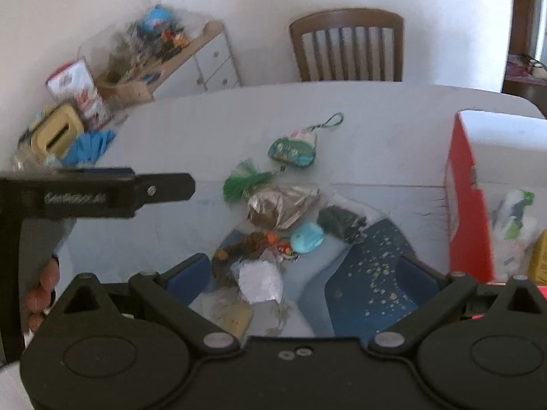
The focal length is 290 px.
Between the wooden chair @ (346, 45) and the dark pouch @ (339, 222), the lens is nearest to the dark pouch.
The actual distance between the wooden chair @ (346, 45) and the tassel @ (242, 182) is close to 95 cm.
The camera sees the tassel @ (242, 182) at a depth of 41 cm.
In this image, the depth of the silver foil packet @ (281, 204) is roughly 33 cm.
